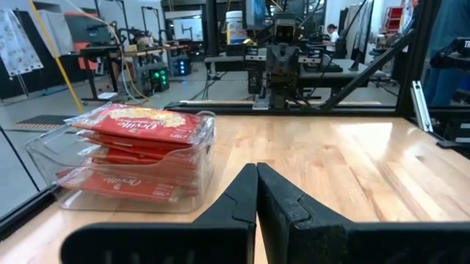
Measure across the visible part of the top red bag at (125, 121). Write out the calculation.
Real size: about 18.2 cm
Opposite edges: (80, 115), (207, 132)
Size in pixels = sqrt((207 - 80)^2 + (132 - 115)^2) = 128 px
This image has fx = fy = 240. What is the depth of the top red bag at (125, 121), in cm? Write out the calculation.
Depth = focal length * real size / size in pixels = 240 * 18.2 / 128 = 34.1 cm
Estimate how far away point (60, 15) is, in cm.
379.1
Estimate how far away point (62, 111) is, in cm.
363.1
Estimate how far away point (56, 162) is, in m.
0.32
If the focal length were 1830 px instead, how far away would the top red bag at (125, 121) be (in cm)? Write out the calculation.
Depth = focal length * real size / size in pixels = 1830 * 18.2 / 128 = 260.2 cm
